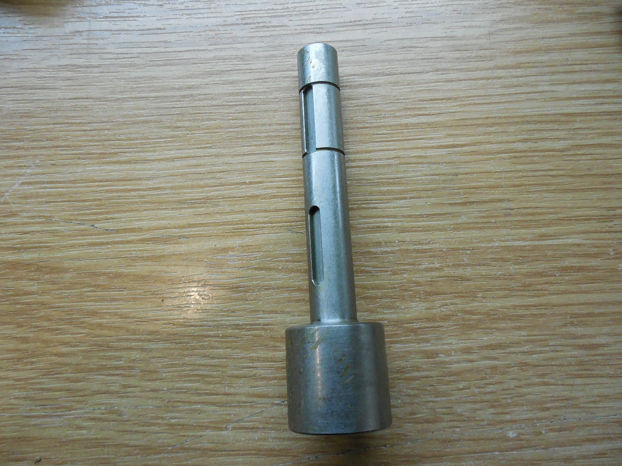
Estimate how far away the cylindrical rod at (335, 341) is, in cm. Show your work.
Endpoints: (325, 44), (340, 433)
Physical size ≈ 18.3 cm
Apparent size = √((340 - 325)² + (433 - 44)²) = 389 px
Focal length ≈ 450 px
Distance = focal length × physical size / apparent size = 450 × 18.3 / 389 = 21.2 cm
